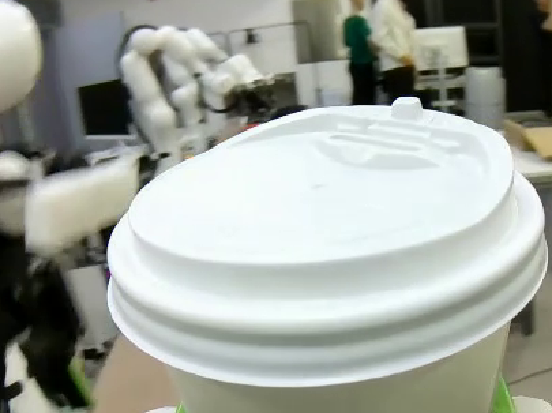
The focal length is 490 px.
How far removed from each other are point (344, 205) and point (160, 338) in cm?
3.5

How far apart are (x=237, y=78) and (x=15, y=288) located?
78.13 inches

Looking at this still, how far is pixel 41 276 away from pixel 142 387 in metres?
0.500

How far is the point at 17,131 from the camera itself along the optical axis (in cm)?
459.8

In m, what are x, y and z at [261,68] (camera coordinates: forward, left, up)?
(6.053, 0.205, 1.717)

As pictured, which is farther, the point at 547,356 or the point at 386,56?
the point at 386,56

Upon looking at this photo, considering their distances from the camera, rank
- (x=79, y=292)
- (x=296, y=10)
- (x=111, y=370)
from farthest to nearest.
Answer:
(x=296, y=10), (x=79, y=292), (x=111, y=370)

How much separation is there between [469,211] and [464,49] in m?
5.424

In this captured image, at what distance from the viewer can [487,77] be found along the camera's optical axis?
440.7 cm

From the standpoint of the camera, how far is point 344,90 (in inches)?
238.53

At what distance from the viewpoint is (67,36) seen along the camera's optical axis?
5840 mm

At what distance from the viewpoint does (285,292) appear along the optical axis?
0.065 metres

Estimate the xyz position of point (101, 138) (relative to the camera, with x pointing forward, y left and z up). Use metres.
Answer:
(3.076, 1.133, 0.447)

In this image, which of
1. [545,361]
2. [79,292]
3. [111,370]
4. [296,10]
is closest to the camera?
[111,370]

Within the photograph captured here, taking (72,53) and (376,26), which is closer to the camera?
(376,26)

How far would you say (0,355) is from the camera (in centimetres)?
23.6

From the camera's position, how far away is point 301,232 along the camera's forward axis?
0.071m

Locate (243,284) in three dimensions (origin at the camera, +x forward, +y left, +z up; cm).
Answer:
(6.6, 0.4, -1.0)

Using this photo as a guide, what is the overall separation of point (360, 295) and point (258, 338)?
0.015m

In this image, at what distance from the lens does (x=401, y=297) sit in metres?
0.062

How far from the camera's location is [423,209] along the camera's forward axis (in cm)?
7.2

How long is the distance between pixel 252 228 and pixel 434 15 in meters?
6.778

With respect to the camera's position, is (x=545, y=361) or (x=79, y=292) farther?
(x=79, y=292)
